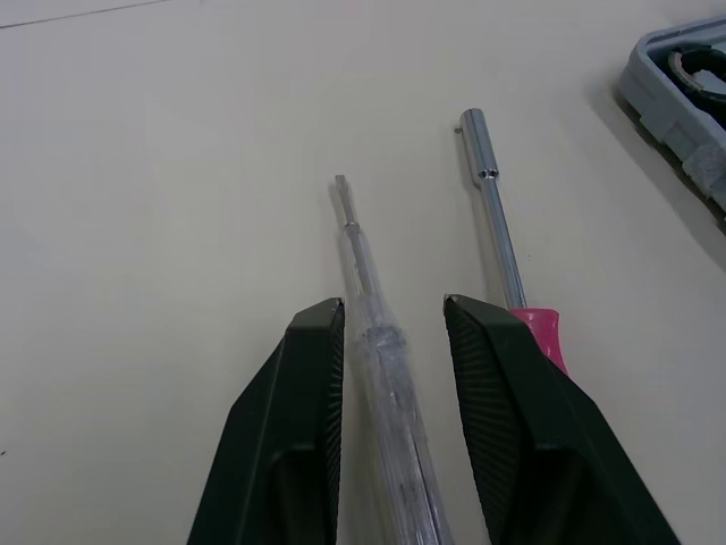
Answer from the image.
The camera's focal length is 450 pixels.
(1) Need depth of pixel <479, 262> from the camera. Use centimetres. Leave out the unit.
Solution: 14.7
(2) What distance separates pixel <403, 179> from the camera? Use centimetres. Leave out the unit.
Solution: 16.6
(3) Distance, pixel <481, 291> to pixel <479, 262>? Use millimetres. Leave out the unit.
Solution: 11
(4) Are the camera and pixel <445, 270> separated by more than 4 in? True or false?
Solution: true
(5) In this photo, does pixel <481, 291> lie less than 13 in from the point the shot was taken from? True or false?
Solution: true
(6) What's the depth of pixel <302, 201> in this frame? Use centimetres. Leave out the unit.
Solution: 16.0
